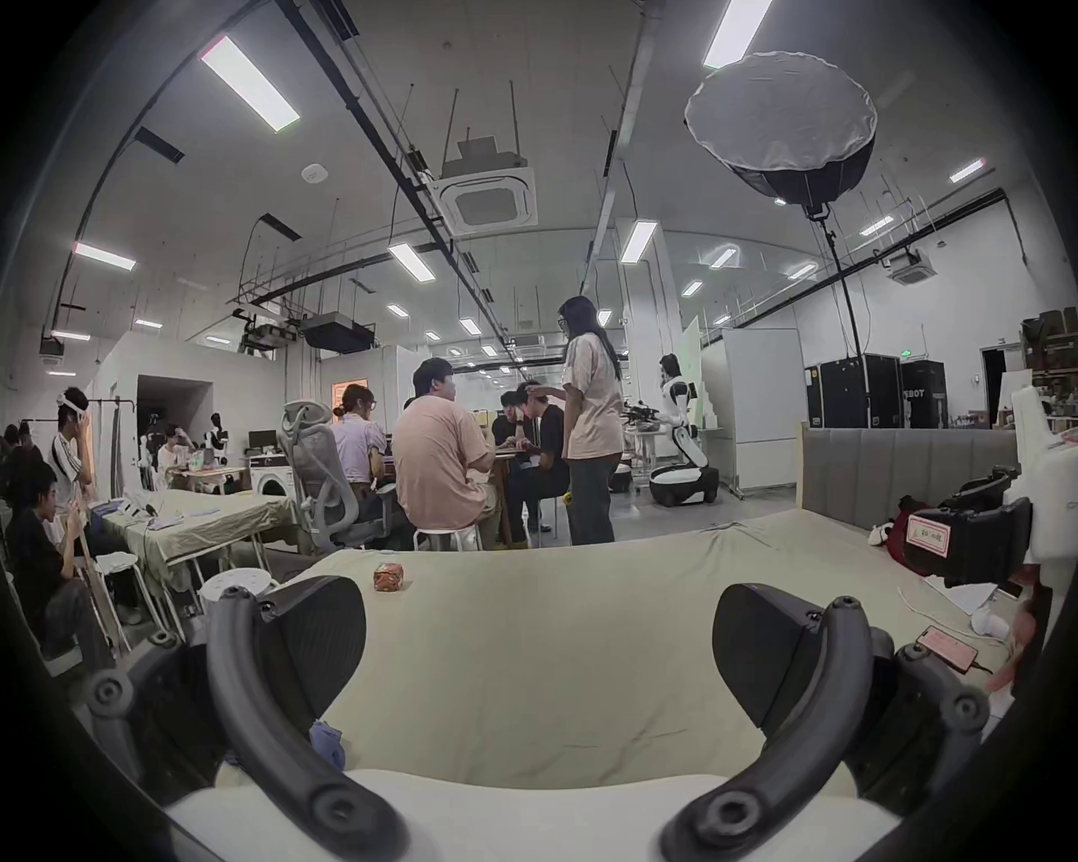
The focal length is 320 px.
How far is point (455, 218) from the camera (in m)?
3.00
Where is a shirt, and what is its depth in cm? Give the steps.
Pixel: (435, 438)
Edge pixels: (438, 529), (442, 398)
Size in the image = √((442 - 438)² + (529 - 398)²) = 131 px
Real size ≈ 62.8 cm
Distance from the camera = focal length × real size / size in the image = 320 × 62.8 / 131 = 153.4 cm
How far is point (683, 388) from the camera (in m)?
2.91
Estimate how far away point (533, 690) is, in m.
0.43
